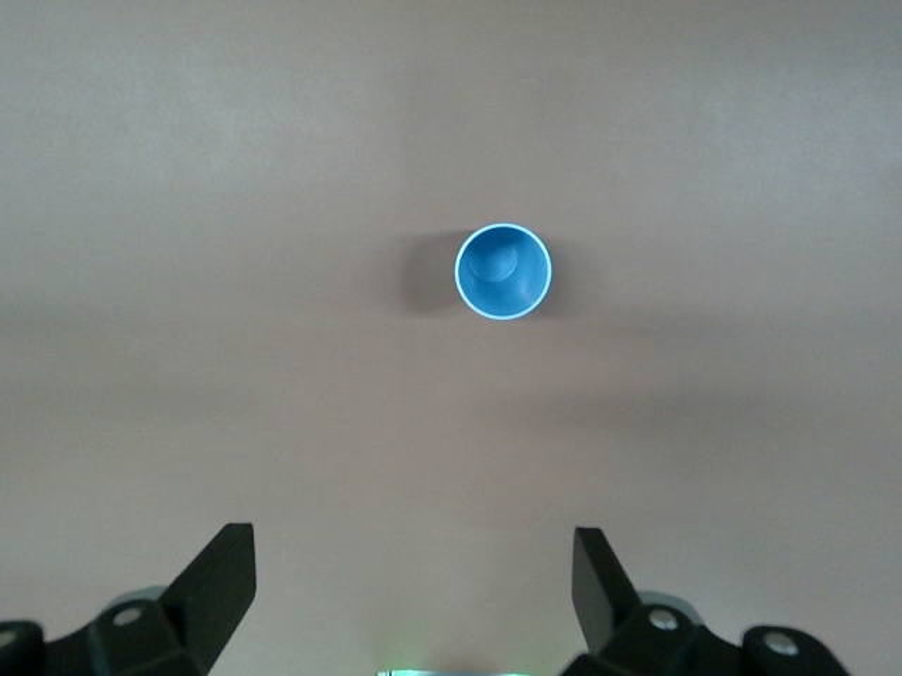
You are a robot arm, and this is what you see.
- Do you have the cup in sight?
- yep
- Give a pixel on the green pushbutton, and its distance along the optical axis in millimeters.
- not visible
